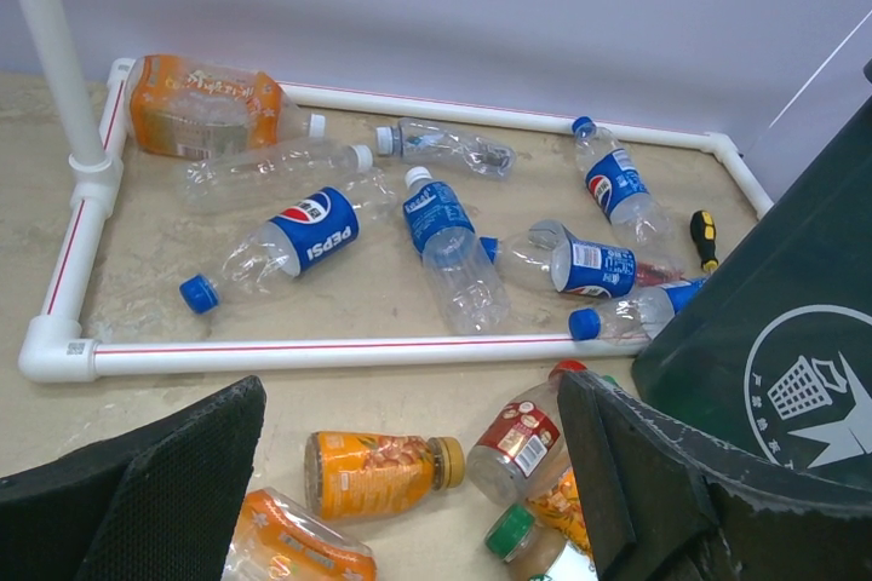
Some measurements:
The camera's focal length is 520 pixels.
Which way the orange bottle seen at column 376, row 472 moves to reach the bin seen at column 848, row 303, left or right in the image: right.
With respect to the red-labelled bottle seen at column 517, row 442, the orange bottle seen at column 376, row 472 is positioned to the left in the frame.
Horizontal move in the image needed to bring the yellow-and-black screwdriver seen at column 703, row 230 to the orange bottle seen at column 376, row 472: left.
For the bin seen at column 848, row 303 versus the orange bottle seen at column 376, row 472 in the camera frame, the vertical direction is up.
Toward the yellow-and-black screwdriver seen at column 703, row 230, the orange bottle seen at column 376, row 472 must move in the image in this vertical direction: up.
Sliding the red-labelled bottle seen at column 517, row 442 over to the bin seen at column 848, row 303 would move it in the image in this vertical direction: up.
Pushing the yellow-and-black screwdriver seen at column 703, row 230 to the orange bottle seen at column 376, row 472 moves it, in depth from the camera, closer
Pushing the red-labelled bottle seen at column 517, row 442 to the yellow-and-black screwdriver seen at column 703, row 230 moves it, in depth from the camera, farther
